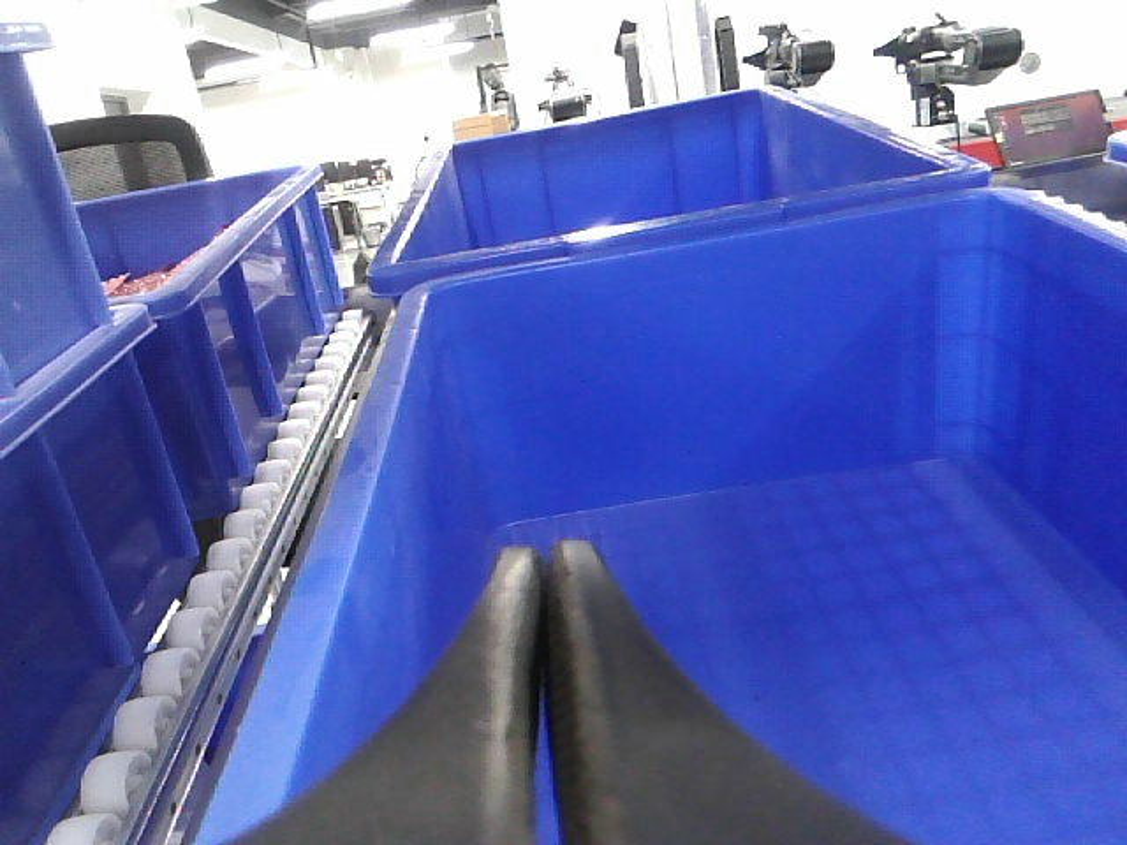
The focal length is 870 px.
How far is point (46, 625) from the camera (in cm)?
41.3
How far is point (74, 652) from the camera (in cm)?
43.2
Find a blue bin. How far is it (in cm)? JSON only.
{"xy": [502, 201], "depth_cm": 90.9}
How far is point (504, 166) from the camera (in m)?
0.896
